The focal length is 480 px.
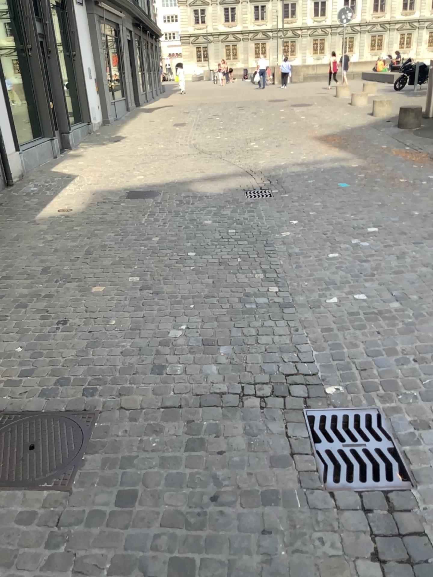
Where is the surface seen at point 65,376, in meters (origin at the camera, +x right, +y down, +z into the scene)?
(-0.86, 0.54, 2.72)

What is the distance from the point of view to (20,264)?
4.35 metres

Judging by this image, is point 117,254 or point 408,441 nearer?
point 408,441

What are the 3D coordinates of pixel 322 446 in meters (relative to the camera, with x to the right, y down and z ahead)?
(0.49, 0.75, 2.19)

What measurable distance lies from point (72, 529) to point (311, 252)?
10.4 ft

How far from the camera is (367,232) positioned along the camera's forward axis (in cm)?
473

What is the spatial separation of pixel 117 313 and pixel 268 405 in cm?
143

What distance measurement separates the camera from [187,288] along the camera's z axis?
12.3 feet

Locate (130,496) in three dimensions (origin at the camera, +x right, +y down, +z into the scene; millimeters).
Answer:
(-341, 861, 1924)

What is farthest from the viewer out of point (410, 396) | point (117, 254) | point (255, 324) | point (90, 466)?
point (117, 254)

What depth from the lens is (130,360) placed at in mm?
2852

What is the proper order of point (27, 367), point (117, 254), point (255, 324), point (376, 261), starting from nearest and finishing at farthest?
point (27, 367)
point (255, 324)
point (376, 261)
point (117, 254)

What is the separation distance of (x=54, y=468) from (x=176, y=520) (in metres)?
0.62

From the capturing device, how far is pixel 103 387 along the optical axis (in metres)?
2.62

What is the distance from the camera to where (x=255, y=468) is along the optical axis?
204 cm

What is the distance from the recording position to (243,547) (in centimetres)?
171

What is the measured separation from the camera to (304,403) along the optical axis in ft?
8.09

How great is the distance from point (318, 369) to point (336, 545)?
43.9 inches

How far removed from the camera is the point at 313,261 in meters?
4.18

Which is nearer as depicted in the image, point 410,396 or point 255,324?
point 410,396

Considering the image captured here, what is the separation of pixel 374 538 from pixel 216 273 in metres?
2.58

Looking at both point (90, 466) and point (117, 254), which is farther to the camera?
point (117, 254)

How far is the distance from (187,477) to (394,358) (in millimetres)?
1417
